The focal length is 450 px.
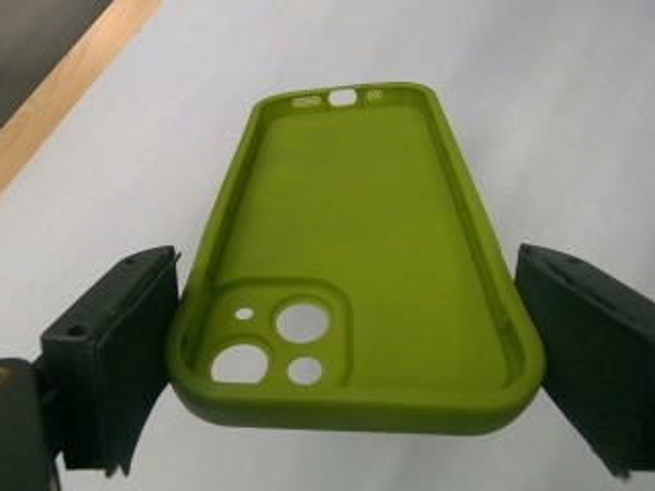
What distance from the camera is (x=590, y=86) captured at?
0.250 m

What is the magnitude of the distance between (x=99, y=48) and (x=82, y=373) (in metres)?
0.442

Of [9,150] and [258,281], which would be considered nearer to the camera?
[258,281]

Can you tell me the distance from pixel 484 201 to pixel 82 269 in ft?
0.813

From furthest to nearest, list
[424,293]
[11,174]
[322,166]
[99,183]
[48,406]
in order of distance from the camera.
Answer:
[11,174] → [99,183] → [322,166] → [424,293] → [48,406]

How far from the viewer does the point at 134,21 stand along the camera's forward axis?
0.410 metres

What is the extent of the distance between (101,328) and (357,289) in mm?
53

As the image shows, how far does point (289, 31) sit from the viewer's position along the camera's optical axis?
323 mm

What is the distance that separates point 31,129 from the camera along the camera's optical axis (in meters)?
0.381

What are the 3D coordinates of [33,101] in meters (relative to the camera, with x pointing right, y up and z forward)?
(-0.277, 0.136, 0.398)

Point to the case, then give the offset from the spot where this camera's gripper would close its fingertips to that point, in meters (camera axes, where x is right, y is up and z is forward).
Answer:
(355, 269), offset (0.004, 0.002, -0.011)

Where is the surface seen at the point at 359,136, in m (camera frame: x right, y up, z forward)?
(0.012, 0.042, 0.174)

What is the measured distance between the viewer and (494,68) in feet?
0.883

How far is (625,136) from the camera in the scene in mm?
234

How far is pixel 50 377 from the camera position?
0.204ft

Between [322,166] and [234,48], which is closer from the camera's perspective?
[322,166]

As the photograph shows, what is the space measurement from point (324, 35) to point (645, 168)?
21.1 centimetres

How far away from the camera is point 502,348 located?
0.086m
